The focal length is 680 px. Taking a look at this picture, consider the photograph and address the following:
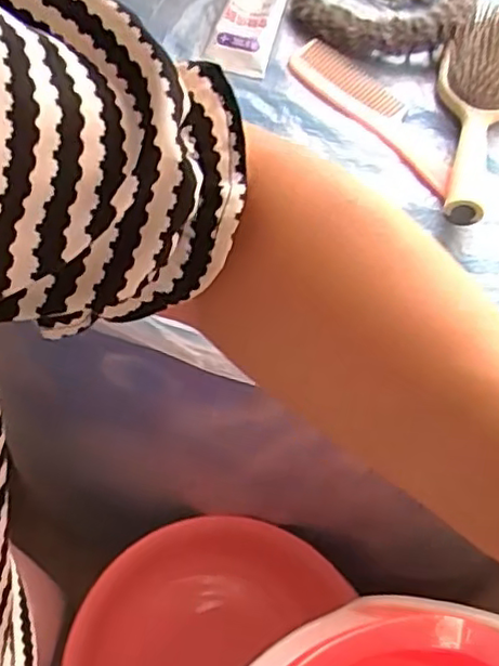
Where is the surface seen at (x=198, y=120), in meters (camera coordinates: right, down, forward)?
(-0.018, -0.070, 0.233)

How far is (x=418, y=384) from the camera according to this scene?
0.711 ft

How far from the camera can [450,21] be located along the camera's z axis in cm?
61.8

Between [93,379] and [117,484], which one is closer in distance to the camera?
[93,379]

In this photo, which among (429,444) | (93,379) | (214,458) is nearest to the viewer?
(429,444)

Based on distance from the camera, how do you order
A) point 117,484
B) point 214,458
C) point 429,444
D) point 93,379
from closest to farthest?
point 429,444, point 93,379, point 214,458, point 117,484

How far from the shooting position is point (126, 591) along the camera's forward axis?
80.5 centimetres

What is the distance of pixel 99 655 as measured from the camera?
774 mm

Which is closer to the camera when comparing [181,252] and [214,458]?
[181,252]

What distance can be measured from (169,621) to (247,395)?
42.2cm

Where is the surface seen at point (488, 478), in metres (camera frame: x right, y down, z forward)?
(0.071, 0.044, 0.206)

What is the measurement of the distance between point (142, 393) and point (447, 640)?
32.6cm

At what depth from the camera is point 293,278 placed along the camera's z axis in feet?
0.749

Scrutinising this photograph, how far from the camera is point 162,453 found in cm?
74.4

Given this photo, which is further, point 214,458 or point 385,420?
point 214,458

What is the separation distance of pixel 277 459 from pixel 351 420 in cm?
42.6

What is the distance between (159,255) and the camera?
216 mm

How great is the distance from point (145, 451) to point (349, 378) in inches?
21.61

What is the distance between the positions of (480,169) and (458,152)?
0.075 ft

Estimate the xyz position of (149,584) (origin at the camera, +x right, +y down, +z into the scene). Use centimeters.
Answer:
(-12.5, 31.6, 82.1)

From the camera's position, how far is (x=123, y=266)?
0.215 metres

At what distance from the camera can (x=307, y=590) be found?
85.1cm

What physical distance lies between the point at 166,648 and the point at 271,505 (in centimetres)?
22.9
